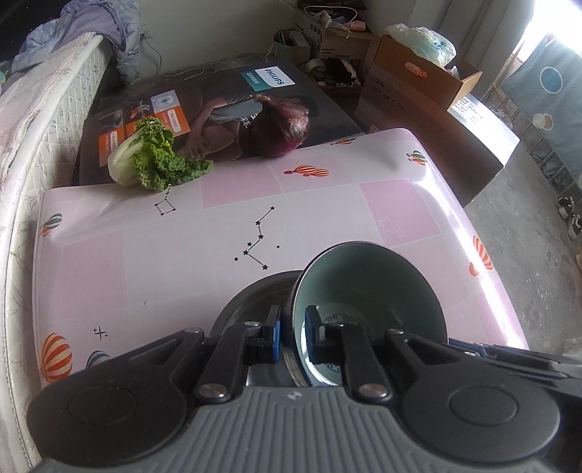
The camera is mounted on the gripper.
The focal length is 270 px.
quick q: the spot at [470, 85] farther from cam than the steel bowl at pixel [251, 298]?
yes
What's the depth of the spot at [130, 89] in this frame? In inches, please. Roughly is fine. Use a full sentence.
The distance between the lens and the spot at [130, 89] is 42 in.
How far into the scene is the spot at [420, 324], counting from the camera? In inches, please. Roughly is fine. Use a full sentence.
Looking through the camera, the spot at [420, 324] is about 7 in away.
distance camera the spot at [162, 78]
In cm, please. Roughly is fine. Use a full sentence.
Looking through the camera, the spot at [162, 78] is about 116 cm away.
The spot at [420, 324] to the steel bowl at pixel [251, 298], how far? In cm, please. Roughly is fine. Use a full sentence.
Between the spot at [420, 324] and the steel bowl at pixel [251, 298], the distance is 13 cm.
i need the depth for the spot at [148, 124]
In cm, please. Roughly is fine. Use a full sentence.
The depth of the spot at [148, 124] is 33 cm.
